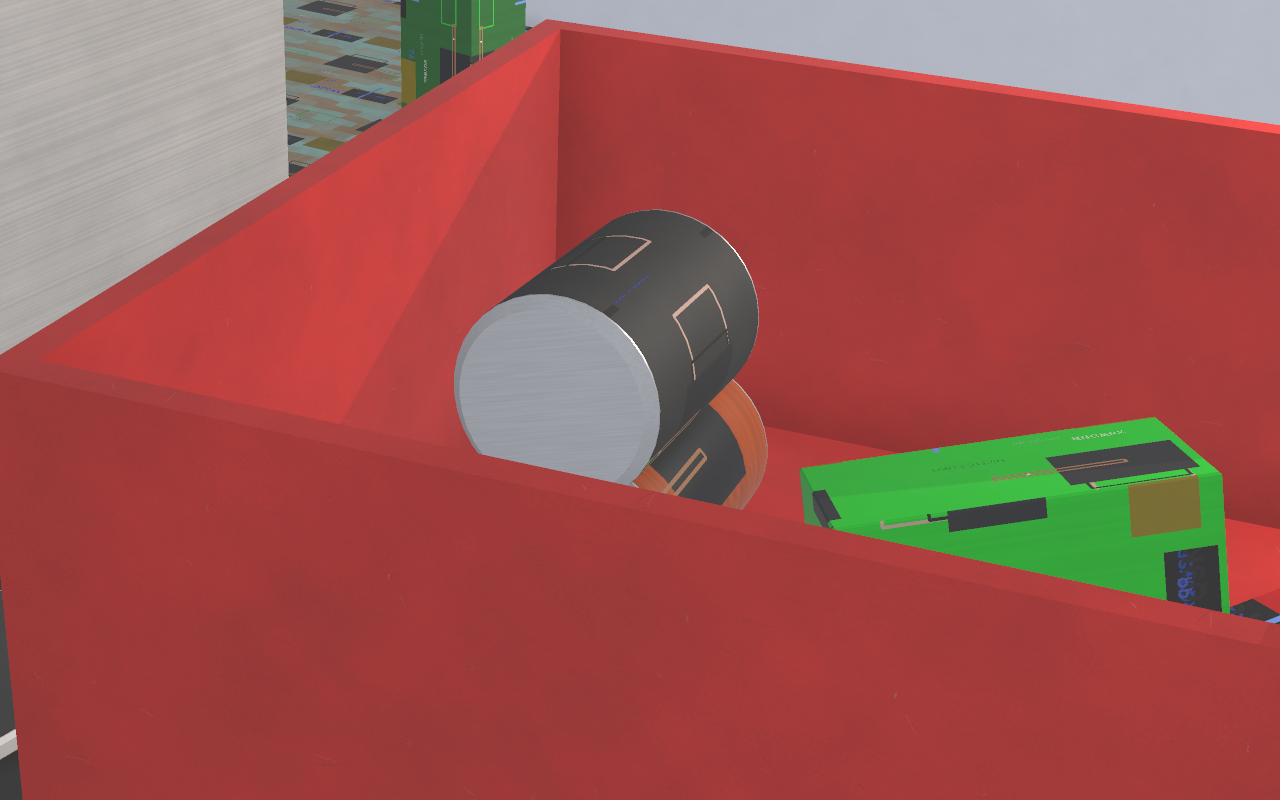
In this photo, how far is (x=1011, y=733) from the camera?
0.547 m

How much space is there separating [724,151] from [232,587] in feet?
1.276

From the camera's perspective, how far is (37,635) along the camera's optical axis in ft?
2.153

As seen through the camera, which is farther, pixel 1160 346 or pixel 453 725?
pixel 1160 346

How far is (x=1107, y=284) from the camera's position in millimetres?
905

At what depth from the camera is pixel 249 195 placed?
137.4 cm

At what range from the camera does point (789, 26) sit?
4600mm

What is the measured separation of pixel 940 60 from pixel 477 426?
151.16 inches

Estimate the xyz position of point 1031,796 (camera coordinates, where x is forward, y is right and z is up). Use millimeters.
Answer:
(552, 97, -98)

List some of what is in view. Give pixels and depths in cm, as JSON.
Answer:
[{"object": "can", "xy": [609, 349], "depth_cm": 71.7}]

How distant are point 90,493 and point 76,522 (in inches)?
0.47

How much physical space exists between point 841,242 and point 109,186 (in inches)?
19.78

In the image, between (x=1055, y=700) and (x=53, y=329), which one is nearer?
(x=1055, y=700)

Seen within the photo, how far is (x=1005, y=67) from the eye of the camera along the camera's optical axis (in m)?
4.404

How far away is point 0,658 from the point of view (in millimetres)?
786

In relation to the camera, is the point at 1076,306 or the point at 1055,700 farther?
the point at 1076,306

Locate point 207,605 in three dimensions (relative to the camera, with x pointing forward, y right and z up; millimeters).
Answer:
(627, -122, -58)

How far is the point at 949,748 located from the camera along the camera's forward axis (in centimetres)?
55.6
